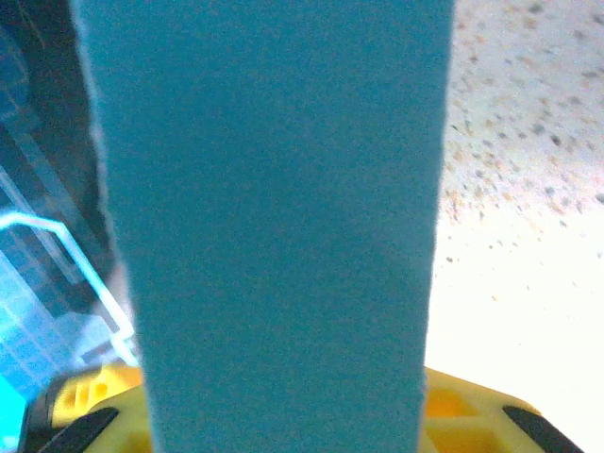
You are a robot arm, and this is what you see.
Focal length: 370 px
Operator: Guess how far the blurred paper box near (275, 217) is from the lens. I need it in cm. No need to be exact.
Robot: 5
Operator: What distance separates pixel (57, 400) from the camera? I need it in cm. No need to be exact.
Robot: 23
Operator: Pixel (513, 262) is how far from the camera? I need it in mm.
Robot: 137
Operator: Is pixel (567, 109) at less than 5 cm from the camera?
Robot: Nope.
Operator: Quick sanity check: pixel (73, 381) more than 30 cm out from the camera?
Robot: Nope.
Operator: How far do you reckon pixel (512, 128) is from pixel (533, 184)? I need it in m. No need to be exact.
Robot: 0.02
